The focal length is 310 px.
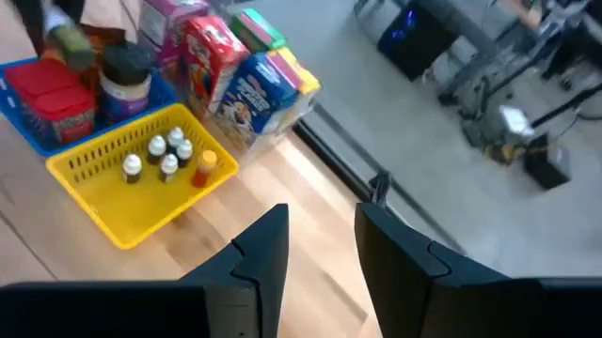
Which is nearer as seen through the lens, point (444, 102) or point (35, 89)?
point (35, 89)

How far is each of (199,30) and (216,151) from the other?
0.14 meters

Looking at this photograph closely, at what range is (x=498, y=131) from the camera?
9.285 feet

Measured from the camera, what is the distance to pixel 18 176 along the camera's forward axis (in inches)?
12.20

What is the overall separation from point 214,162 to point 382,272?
0.29 m

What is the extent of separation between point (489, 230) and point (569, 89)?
283.2 cm

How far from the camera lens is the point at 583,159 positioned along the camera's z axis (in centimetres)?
346.8

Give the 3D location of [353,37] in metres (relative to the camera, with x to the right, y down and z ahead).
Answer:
(0.461, -1.120, 2.618)

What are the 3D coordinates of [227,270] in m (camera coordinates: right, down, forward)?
(-0.014, 0.021, 0.061)

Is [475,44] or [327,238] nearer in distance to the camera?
[327,238]

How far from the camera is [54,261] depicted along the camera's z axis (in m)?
0.29

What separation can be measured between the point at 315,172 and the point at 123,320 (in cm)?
45.8

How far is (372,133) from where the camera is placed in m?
2.07

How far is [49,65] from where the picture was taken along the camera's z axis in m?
0.29

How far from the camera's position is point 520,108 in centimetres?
322.5

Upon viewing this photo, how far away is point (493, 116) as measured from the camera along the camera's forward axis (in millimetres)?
2892

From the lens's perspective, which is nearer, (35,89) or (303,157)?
(35,89)
